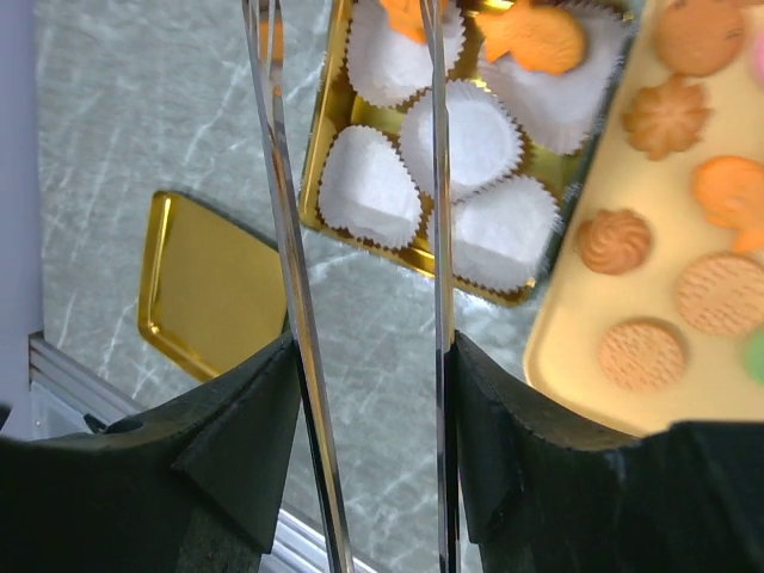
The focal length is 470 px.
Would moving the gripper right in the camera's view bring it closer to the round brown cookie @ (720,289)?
yes
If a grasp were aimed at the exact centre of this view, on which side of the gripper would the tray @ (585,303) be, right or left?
right
